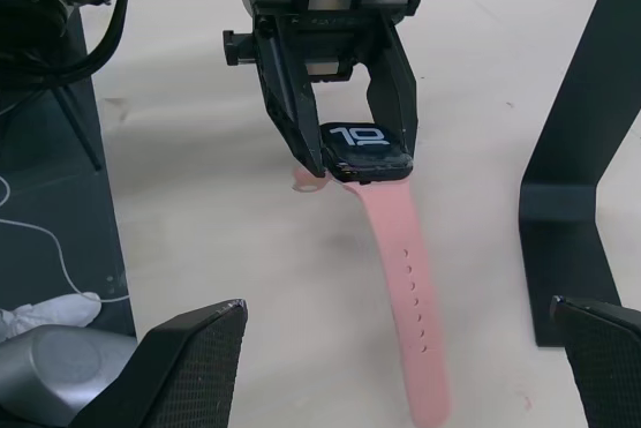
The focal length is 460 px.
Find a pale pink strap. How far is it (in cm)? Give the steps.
Position in the image: (389, 203)
Edges: (376, 183), (445, 420)
Apparent size = √((445 - 376)² + (420 - 183)²) = 247 px
True size ≈ 9.4 cm
Depth = focal length · true size / apparent size = 460 · 9.4 / 247 = 17.5 cm
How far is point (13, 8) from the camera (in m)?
0.238
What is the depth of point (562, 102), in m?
0.244
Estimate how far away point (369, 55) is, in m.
0.215
